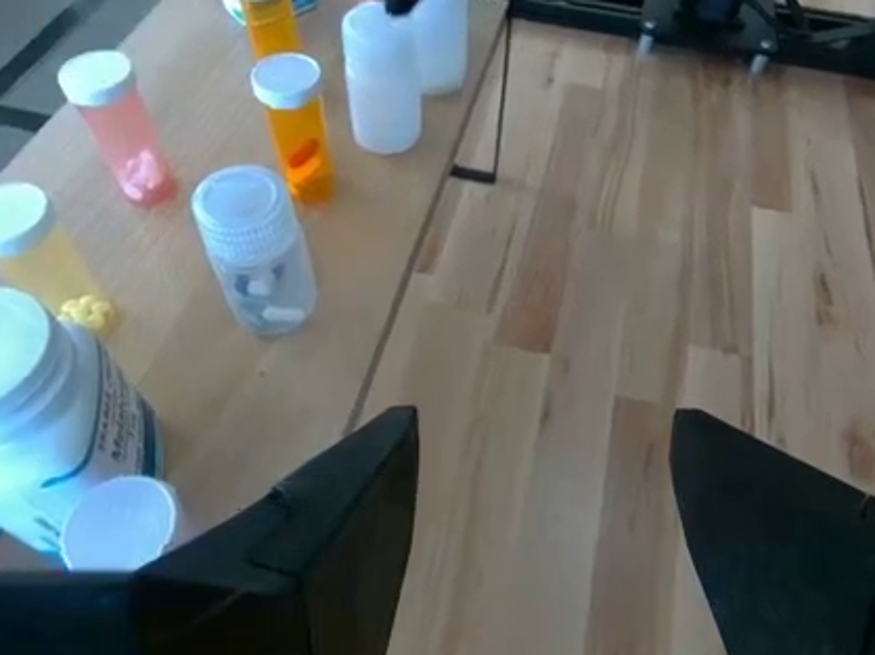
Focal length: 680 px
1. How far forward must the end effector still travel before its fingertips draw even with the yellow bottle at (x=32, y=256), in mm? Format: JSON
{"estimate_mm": 119}
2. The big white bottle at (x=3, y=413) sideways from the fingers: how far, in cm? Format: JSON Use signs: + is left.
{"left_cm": 12.5}
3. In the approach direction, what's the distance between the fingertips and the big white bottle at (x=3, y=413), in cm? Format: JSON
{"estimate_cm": 4.3}
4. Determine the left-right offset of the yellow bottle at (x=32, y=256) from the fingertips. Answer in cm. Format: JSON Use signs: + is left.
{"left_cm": 16.4}
